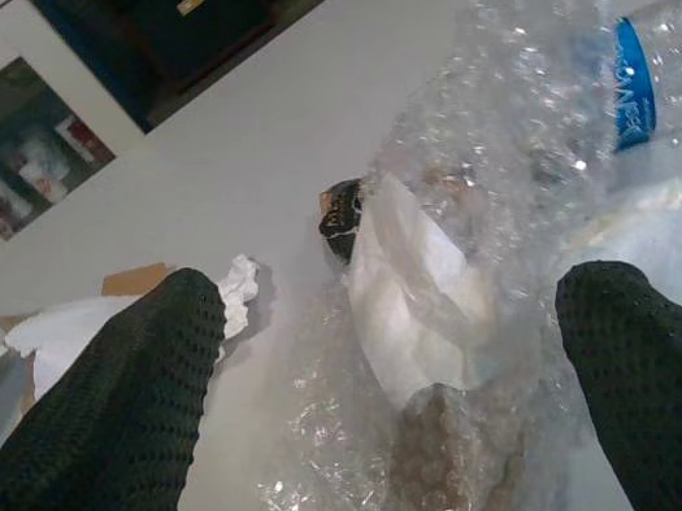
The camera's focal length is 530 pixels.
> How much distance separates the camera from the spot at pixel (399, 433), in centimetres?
14.7 cm.
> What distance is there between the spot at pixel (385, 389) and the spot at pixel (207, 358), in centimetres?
7.1 cm.
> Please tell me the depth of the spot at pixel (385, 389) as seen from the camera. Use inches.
5.9 in.
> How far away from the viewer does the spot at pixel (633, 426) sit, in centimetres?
7.4 cm.
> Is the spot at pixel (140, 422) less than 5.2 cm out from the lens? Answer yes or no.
No.
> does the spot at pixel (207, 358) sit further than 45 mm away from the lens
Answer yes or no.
Yes.
